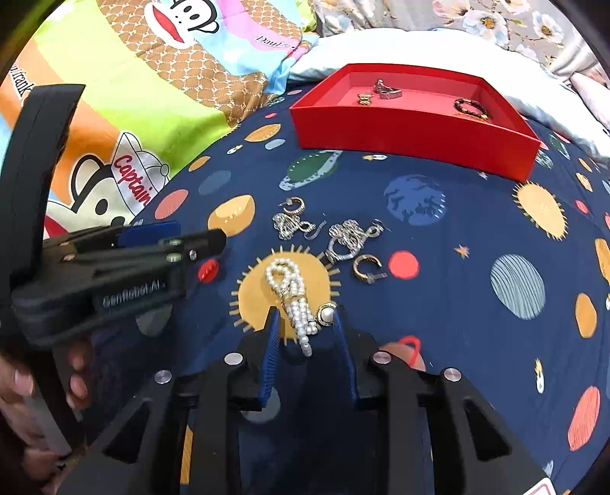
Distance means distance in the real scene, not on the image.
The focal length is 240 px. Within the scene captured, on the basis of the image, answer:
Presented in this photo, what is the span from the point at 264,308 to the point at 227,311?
27 mm

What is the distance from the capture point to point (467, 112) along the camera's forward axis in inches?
8.73

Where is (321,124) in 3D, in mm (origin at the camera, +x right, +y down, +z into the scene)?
(15, -125, 198)

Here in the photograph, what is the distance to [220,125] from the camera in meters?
0.33

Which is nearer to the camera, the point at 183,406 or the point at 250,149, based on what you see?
the point at 183,406

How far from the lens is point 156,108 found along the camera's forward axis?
0.25 metres

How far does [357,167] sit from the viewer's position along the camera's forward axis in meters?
0.20

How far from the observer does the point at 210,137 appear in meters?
0.32

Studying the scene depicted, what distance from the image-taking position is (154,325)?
15.1 cm

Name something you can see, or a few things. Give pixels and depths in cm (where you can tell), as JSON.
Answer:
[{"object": "red box", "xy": [400, 133], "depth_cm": 17.4}, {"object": "ring", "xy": [344, 256]}, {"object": "round pearl stud", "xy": [326, 315], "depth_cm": 13.2}]

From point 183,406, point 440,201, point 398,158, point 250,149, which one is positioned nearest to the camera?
point 183,406

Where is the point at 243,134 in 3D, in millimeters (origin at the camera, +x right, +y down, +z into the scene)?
(-91, -178, 303)

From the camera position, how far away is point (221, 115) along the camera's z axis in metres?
0.32

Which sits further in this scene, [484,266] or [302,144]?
[302,144]

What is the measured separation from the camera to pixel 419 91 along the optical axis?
286mm

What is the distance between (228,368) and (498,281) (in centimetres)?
15.7

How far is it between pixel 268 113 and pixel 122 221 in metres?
0.28

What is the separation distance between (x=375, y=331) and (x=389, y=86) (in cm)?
39.3
